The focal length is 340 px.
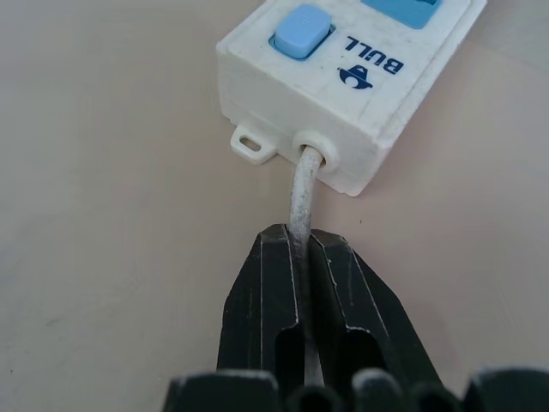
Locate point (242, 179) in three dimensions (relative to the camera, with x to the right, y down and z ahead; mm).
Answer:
(-11, -10, 131)

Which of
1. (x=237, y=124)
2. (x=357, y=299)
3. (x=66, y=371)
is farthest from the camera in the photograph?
(x=237, y=124)

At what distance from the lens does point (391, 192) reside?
132 millimetres

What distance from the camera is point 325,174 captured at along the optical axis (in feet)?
0.412

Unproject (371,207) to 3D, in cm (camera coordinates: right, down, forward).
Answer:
(3.9, 0.1, 12.9)

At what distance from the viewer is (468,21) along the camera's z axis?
5.13 inches

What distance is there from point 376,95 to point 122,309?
10.4cm

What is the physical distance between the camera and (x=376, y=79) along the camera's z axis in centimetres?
10.4

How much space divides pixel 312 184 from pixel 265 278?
0.043 m

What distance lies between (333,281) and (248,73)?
80 mm

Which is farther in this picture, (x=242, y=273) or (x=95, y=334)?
(x=95, y=334)

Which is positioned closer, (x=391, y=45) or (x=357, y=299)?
(x=357, y=299)

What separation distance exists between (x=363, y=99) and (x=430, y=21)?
0.063 meters

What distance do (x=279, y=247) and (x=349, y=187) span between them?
0.181 feet

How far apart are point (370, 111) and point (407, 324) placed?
0.064m

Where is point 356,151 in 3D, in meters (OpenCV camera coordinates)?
(0.027, -0.017, 0.106)

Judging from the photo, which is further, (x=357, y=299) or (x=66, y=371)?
(x=66, y=371)

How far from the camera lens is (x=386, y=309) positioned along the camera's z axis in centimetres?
6.5

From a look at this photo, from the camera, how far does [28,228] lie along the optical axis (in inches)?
4.55

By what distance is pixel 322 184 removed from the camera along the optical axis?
13.1cm

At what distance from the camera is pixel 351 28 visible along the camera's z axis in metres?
0.111

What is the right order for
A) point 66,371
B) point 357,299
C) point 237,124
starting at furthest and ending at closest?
point 237,124
point 66,371
point 357,299

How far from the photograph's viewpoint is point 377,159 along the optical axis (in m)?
0.106
